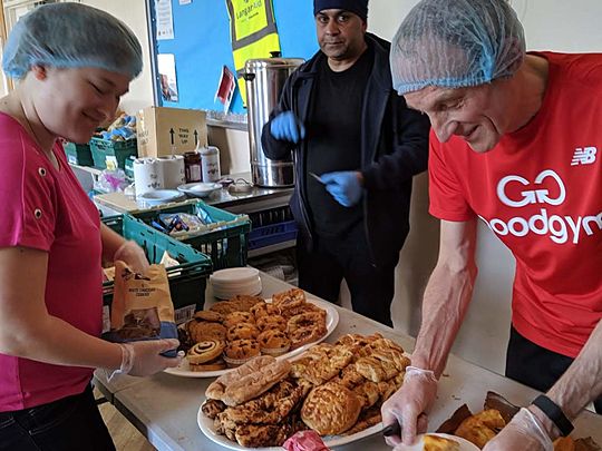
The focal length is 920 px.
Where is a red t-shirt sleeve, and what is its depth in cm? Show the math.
Location: (445, 185)
Opposite edges: (430, 130), (455, 221)
Apparent size = sqrt((455 - 430)^2 + (221 - 130)^2) = 94 px
Real size ≈ 22.5 cm
Distance = focal length * real size / apparent size = 920 * 22.5 / 94 = 220.2 cm
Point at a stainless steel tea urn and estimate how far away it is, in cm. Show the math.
Location: (259, 115)
Opposite edges: (265, 58), (268, 186)
Apparent size = sqrt((268 - 265)^2 + (186 - 58)^2) = 128 px
Real size ≈ 47.8 cm
Distance = focal length * real size / apparent size = 920 * 47.8 / 128 = 343.6 cm
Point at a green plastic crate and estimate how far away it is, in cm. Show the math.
Location: (213, 238)
Opposite edges: (133, 213), (248, 248)
Apparent size = sqrt((248 - 133)^2 + (248 - 213)^2) = 120 px
Real size ≈ 34.4 cm
Distance = focal length * real size / apparent size = 920 * 34.4 / 120 = 263.7 cm
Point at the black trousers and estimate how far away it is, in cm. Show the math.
Location: (350, 270)
Opposite edges: (298, 244), (391, 300)
Apparent size = sqrt((391 - 298)^2 + (300 - 244)^2) = 109 px
Real size ≈ 38.1 cm
Distance = focal length * real size / apparent size = 920 * 38.1 / 109 = 321.6 cm
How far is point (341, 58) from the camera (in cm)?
302.8
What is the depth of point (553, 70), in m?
1.997
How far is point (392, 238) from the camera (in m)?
3.099
